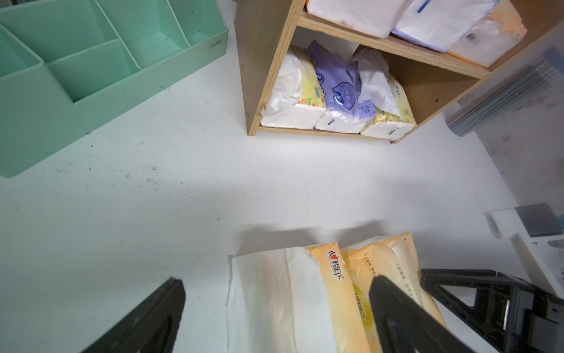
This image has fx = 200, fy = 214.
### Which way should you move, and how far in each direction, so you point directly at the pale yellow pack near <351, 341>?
Right by 0.062 metres; down by 0.106 metres

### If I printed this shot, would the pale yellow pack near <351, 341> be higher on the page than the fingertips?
No

